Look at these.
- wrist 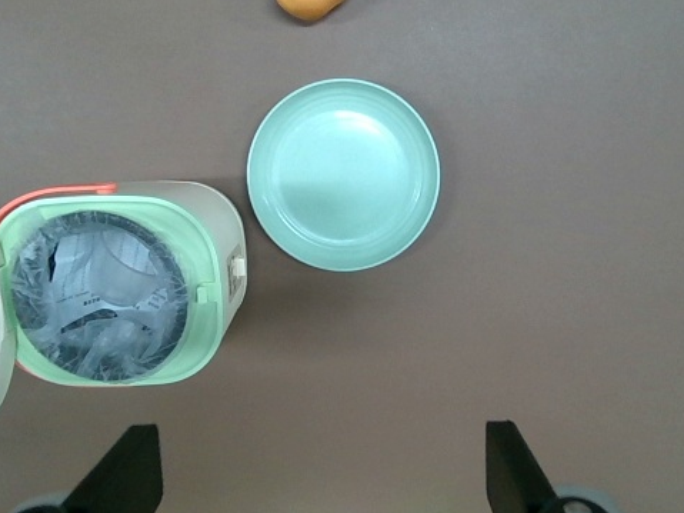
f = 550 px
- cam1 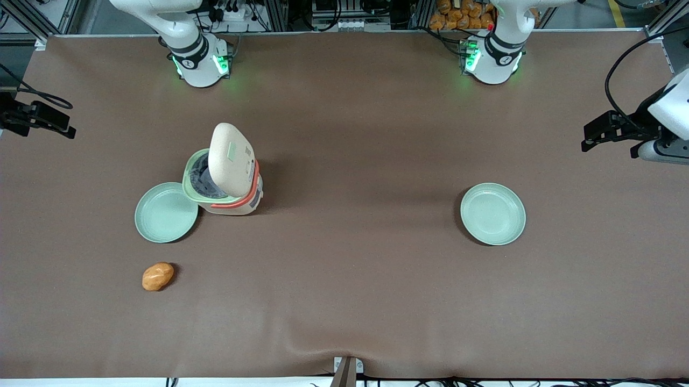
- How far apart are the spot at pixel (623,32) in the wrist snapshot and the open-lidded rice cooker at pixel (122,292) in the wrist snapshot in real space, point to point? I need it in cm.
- About 54.5 cm.
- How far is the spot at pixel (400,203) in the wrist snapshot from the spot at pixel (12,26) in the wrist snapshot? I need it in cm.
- About 44.3 cm.
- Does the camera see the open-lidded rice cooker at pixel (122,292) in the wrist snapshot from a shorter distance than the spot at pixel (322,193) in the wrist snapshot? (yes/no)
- Yes.
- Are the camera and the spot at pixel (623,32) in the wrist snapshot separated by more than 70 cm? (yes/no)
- No.
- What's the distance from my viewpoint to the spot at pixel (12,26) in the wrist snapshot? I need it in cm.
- About 56.6 cm.
